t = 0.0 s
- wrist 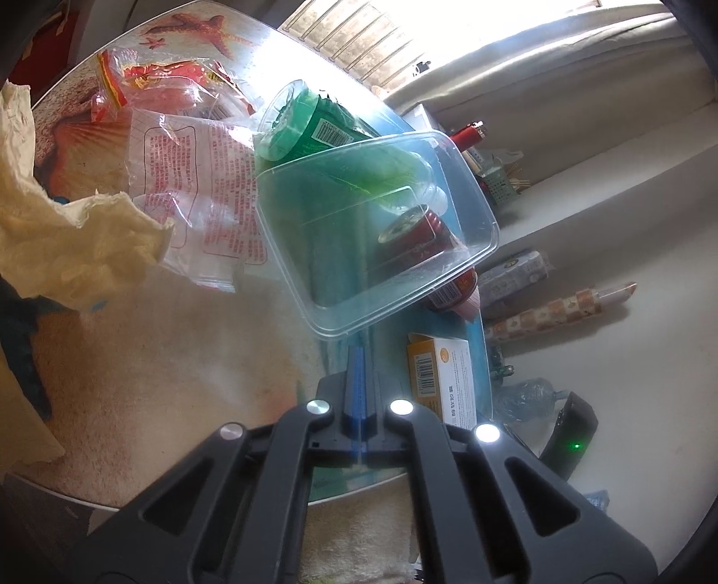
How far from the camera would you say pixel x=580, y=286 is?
~54.2 inches.
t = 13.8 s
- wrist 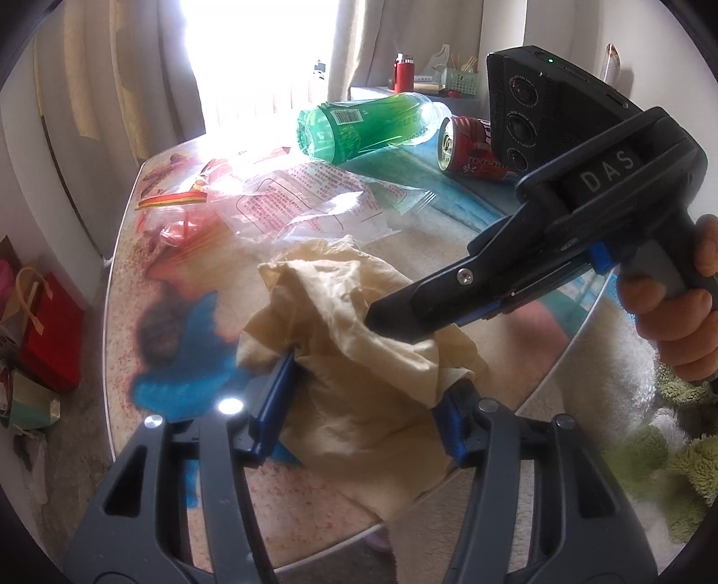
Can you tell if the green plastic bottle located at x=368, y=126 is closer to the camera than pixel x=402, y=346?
No.
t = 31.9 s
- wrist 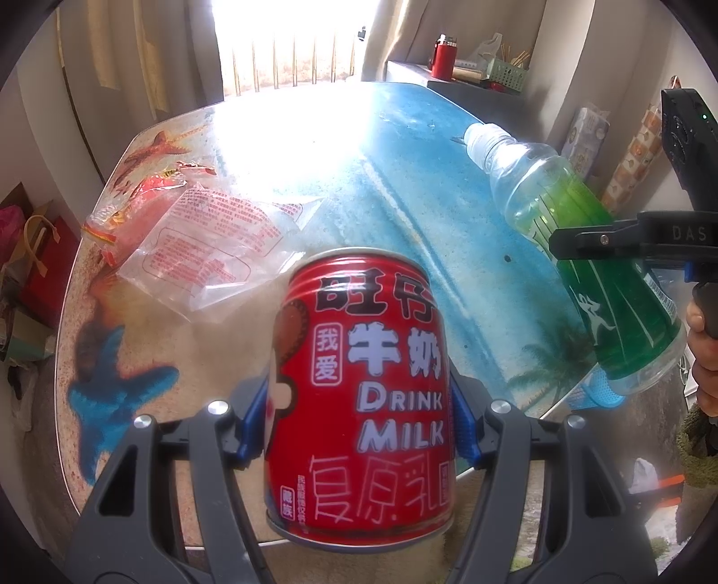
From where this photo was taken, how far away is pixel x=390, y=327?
~3.1 inches.
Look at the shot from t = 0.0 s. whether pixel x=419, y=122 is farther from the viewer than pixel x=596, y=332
No.
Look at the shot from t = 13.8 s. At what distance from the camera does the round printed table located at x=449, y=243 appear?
~7.5 inches.
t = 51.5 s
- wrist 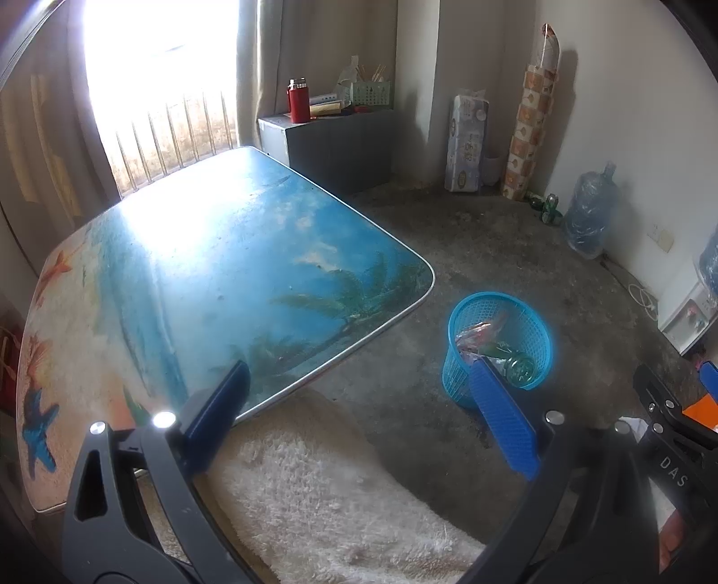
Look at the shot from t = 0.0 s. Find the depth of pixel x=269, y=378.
~5.9 inches.
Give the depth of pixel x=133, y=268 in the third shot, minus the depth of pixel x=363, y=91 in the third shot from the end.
-34.1 inches.
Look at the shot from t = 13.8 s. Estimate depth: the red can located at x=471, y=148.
~8.6 inches.
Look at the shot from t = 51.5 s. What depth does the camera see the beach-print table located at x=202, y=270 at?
~10.7 inches.
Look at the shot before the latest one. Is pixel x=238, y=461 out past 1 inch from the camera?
Yes.
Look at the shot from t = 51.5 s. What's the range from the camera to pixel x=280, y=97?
~41.0 inches.
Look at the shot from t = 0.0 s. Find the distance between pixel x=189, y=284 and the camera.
~5.2 inches.
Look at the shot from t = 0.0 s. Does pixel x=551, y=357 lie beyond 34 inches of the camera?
Yes.
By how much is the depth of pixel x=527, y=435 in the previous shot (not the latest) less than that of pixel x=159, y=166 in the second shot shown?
10.2 inches.
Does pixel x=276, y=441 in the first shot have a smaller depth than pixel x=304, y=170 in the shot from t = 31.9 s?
Yes.
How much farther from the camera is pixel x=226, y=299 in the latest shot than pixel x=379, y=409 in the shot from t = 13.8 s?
5.6 inches.
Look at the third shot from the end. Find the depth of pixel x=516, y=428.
~2.5 inches.
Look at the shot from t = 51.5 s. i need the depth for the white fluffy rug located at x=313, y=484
~5.9 inches.
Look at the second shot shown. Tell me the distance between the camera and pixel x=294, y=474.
~3.7 inches.
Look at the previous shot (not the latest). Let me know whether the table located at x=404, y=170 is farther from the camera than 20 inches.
No.
